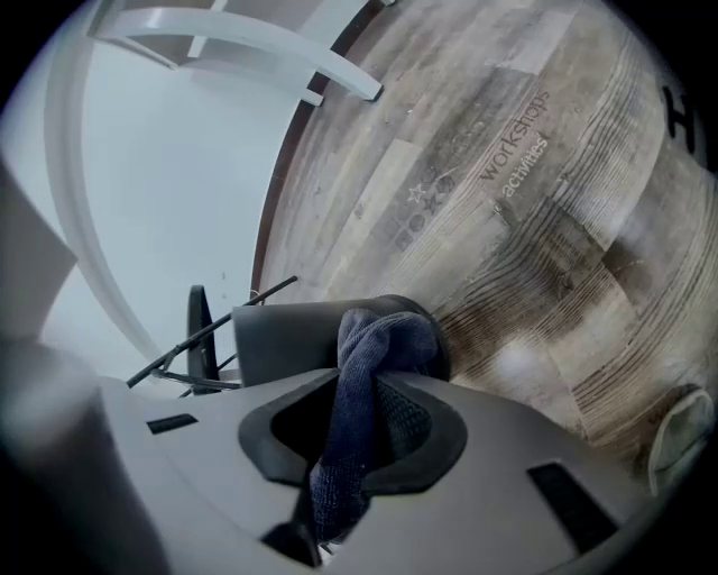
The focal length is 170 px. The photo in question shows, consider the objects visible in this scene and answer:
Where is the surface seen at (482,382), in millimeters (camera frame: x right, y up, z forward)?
(174, -133, 183)

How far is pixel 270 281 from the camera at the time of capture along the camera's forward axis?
42.75 inches

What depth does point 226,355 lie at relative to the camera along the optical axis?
6.825 feet

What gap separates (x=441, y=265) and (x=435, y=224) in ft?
0.217

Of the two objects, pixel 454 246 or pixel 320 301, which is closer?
pixel 454 246

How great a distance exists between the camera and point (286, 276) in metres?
0.808

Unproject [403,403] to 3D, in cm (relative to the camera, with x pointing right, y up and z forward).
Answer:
(2.3, -5.8, 7.2)

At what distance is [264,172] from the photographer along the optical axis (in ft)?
2.686

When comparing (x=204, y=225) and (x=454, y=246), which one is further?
(x=204, y=225)

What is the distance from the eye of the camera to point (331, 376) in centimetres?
9.4

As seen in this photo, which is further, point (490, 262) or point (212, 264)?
point (212, 264)

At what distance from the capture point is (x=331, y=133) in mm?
490

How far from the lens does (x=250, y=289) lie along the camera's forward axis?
4.721 ft

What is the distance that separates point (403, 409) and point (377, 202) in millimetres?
356

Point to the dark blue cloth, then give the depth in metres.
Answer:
[356, 381], 0.095 metres

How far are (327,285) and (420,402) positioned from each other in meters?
0.453

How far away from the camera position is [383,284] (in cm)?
33.1

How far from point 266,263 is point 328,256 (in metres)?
0.939
